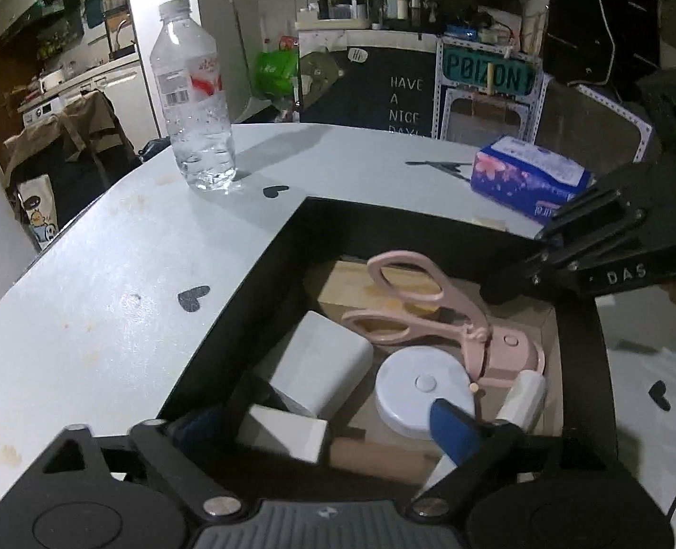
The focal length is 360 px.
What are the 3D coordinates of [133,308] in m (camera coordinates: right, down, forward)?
(-0.162, 0.023, 0.247)

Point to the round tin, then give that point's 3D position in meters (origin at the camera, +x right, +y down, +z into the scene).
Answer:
[418, 392], at (0.041, 0.059, 0.170)

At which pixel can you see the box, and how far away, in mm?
(252, 297), 170 mm

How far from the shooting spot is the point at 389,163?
1.326 ft

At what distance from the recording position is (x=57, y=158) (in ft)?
2.517

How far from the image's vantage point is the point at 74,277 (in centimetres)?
28.0

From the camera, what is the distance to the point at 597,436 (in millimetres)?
107

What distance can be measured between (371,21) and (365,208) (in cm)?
143.6

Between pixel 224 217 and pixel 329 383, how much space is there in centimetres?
22.6

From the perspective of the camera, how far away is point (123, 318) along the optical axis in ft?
0.783

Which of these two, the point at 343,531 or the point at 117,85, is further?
the point at 117,85

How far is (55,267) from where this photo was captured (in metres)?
0.295

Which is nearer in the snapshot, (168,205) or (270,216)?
(270,216)

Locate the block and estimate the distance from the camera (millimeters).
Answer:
(323, 368), 168 millimeters

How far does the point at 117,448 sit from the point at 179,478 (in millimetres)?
26

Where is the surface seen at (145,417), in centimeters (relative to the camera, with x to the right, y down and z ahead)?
(-11.7, 8.3, 17.8)

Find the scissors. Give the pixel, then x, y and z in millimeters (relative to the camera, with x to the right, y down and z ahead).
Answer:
[476, 332], at (77, 30, 184)

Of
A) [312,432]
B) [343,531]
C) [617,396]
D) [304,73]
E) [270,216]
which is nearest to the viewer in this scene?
[343,531]

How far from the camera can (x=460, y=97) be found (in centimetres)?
120.8

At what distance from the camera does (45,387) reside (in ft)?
0.623

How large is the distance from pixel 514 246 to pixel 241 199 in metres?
0.268
